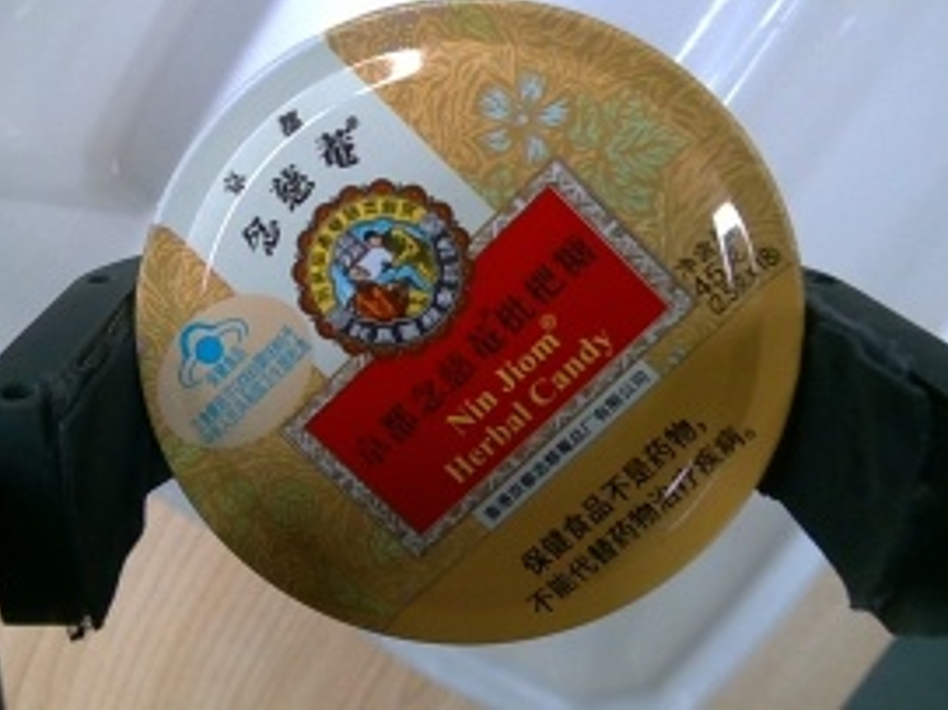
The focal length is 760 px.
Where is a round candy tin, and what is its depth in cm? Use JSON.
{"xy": [470, 281], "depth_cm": 7.4}
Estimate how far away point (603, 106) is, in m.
0.071
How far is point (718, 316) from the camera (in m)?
0.074
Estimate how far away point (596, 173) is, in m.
0.072
